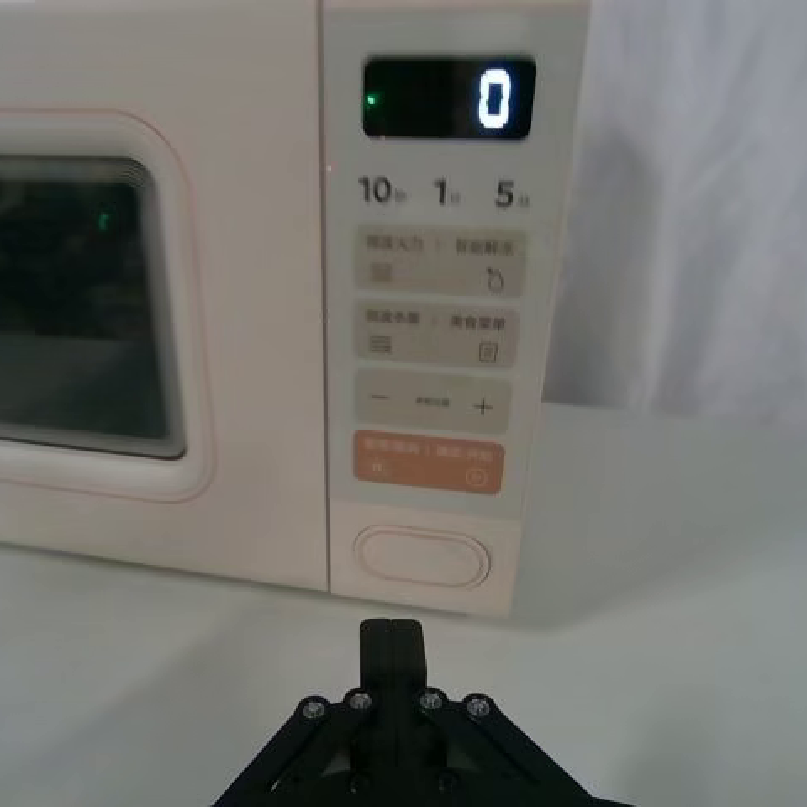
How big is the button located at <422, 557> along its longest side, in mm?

Roughly 58 mm.

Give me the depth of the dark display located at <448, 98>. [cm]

Looks like 20.3 cm.

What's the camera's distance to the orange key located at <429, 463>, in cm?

Somewhere near 26.0 cm.

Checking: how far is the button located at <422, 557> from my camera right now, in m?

About 0.281 m.

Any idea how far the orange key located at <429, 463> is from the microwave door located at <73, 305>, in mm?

I get 158 mm.

